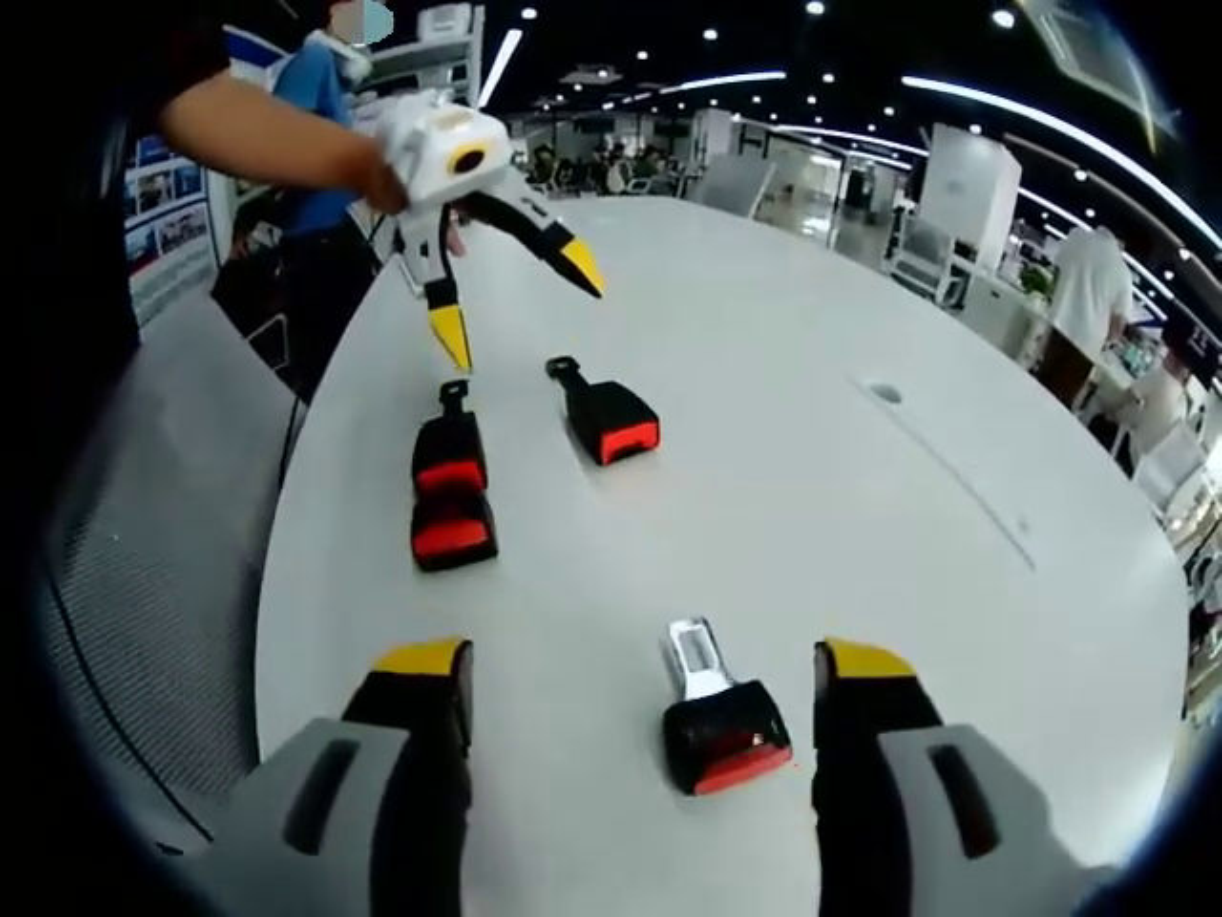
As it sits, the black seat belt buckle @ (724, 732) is 1 inch tall.
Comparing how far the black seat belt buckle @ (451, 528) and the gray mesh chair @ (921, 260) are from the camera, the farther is the gray mesh chair.
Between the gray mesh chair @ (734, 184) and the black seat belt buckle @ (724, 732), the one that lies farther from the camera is the gray mesh chair.
